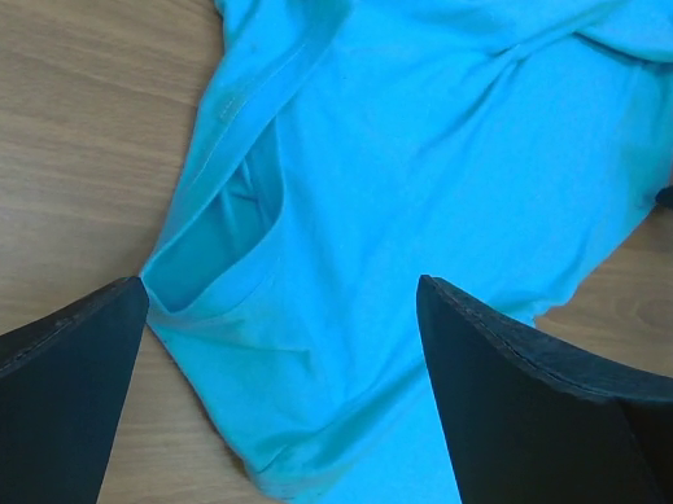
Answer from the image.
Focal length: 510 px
**Question:** Tell me the sideways offset of the cloth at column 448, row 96 relative to the end effector. Tell me briefly.
**Answer:** Roughly 10.6 cm right.

**Question:** if the hand moves 8.9 cm straight ahead, does it still fall short of the cloth
Reply YES or NO.
**Answer:** YES

